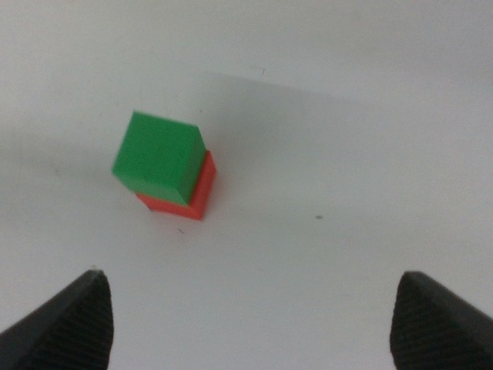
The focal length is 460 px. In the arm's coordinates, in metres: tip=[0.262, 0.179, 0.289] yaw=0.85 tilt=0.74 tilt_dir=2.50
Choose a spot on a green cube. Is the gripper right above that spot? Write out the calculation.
Green cube: pixel (159, 158)
Spot straight below the gripper: (256, 356)
Offset right in the image ≈ -0.064 m
Offset up in the image ≈ 0.126 m
Image right, in the arm's axes = (cos(yaw), sin(yaw)) = (cos(0.85), sin(0.85)) = (0.660, 0.751)
Image up, in the arm's axes = (-sin(yaw), cos(yaw)) = (-0.751, 0.660)
Move = offset right · image right + offset up · image up = -0.064 · (0.660, 0.751) + 0.126 · (-0.751, 0.660) = (-0.137, 0.035) m
Target = tip + move = (0.262, 0.179) + (-0.137, 0.035) = (0.125, 0.214) m
Distance to move = √((-0.137)² + 0.035²) = 0.141 m
Lined up (within 0.02 m)? 0.141 ≥ 0.02, so no
